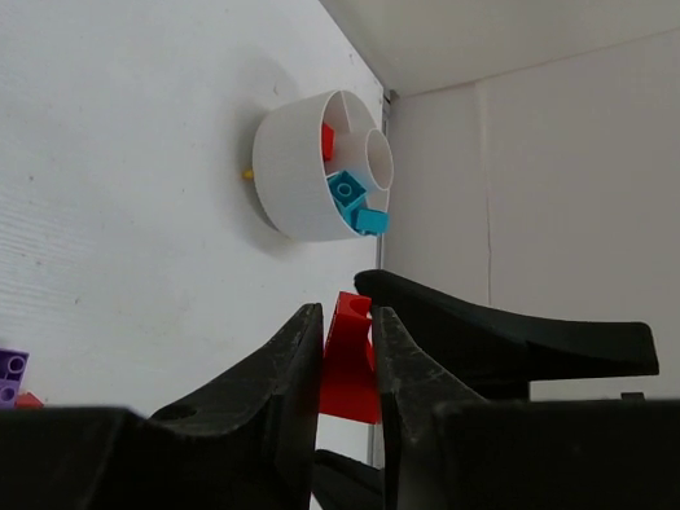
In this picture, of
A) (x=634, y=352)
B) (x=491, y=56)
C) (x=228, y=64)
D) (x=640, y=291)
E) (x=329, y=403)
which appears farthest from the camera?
(x=491, y=56)

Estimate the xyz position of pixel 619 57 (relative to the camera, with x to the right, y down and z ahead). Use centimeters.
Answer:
(42.3, -29.9, 74.3)

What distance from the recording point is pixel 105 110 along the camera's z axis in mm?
374

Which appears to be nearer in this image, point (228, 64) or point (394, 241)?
point (228, 64)

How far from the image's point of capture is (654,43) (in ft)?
2.369

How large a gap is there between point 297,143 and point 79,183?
0.183m

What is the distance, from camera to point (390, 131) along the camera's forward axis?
905mm

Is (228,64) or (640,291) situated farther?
(640,291)

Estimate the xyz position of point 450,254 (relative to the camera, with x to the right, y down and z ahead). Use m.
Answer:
(0.173, -0.001, 0.786)

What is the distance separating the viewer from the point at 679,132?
67.0 centimetres

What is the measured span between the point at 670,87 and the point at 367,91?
0.436 metres

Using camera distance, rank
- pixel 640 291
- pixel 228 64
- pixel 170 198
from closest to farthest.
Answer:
pixel 170 198
pixel 228 64
pixel 640 291

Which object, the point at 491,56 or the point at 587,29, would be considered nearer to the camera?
the point at 587,29

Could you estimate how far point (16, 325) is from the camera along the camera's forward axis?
306 millimetres

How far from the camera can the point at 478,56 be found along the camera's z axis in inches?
31.48

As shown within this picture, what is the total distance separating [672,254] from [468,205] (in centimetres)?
29.2

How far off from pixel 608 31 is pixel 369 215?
52.1 cm

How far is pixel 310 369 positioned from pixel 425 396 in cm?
3.8

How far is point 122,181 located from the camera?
14.98 inches

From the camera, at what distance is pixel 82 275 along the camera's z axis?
34.6 cm

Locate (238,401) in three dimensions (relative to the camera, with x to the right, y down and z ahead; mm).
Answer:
(-16, 23, 80)

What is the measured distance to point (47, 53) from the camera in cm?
33.9

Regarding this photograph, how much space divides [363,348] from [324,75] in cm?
58.9
